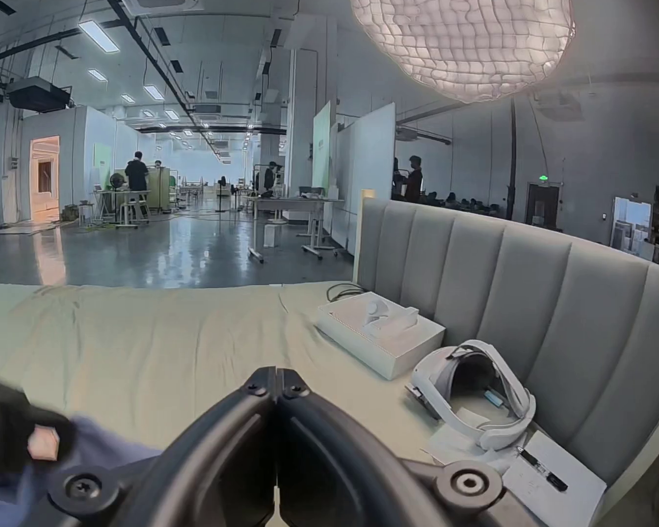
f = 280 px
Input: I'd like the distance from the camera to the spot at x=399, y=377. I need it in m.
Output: Roughly 0.588 m from the viewpoint.
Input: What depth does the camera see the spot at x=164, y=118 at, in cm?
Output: Around 593.8 cm.
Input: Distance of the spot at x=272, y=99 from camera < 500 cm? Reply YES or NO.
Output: NO
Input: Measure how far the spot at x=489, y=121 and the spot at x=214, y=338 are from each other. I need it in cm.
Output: That's roughly 663.9 cm.
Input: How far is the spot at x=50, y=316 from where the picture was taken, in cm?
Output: About 53.1 cm from the camera.
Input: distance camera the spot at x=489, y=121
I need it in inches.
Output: 197.3 in or so.
